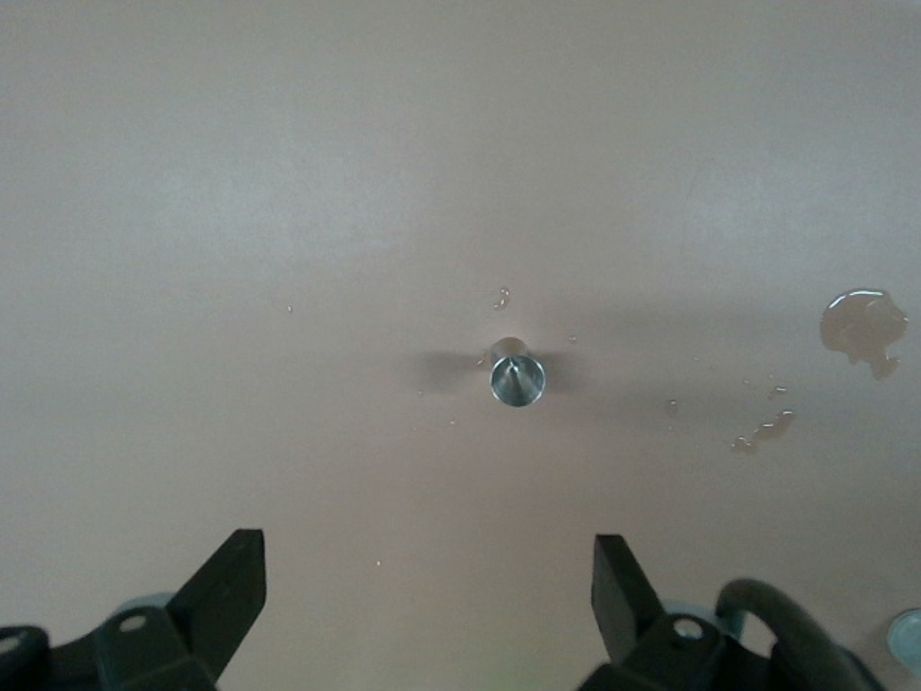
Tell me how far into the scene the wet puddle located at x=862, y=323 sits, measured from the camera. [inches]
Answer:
approximately 23.6 inches
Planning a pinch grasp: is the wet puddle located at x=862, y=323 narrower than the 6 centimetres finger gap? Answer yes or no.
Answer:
no
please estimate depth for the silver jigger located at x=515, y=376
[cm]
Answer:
approximately 51.9 centimetres
